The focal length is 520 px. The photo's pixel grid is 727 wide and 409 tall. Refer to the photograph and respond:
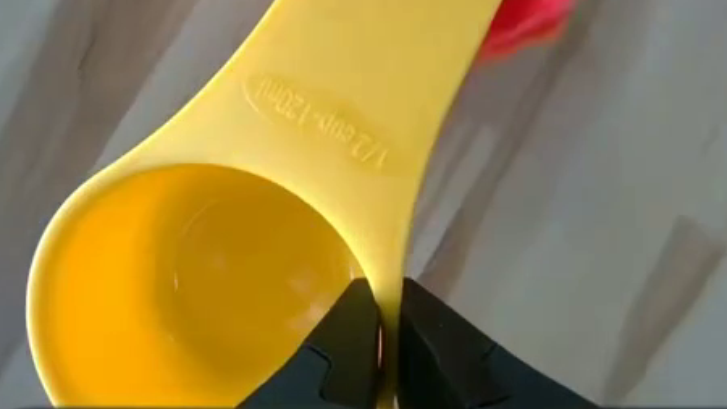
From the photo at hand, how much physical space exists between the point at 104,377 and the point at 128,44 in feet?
0.436

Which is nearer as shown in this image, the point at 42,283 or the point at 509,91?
the point at 42,283

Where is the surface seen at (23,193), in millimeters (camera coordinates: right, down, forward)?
(-126, -4, 187)

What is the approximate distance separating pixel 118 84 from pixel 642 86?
225mm

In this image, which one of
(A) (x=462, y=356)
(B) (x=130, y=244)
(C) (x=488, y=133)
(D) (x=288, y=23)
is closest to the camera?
(A) (x=462, y=356)

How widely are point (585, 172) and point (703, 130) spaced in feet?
0.212

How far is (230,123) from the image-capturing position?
9.2cm

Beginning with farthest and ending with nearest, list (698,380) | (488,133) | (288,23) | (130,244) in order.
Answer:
(698,380)
(488,133)
(130,244)
(288,23)

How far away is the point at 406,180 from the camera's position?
0.097 m

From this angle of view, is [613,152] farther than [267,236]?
Yes

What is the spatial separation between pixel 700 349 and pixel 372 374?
246 millimetres

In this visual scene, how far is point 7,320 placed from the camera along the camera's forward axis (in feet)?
0.608

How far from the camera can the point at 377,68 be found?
0.324 feet

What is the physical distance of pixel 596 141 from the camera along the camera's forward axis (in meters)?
0.238

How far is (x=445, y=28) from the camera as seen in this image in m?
0.104

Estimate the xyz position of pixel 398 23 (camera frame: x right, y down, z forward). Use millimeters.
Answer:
(7, -35, 101)

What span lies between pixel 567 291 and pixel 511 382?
0.186 m

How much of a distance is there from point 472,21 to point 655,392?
21.8 centimetres

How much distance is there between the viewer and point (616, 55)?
0.241 meters

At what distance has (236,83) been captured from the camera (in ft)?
0.305

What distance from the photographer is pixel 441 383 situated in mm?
68

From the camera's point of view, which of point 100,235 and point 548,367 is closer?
point 100,235

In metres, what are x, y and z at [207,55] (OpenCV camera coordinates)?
(-0.061, -0.058, 0.201)
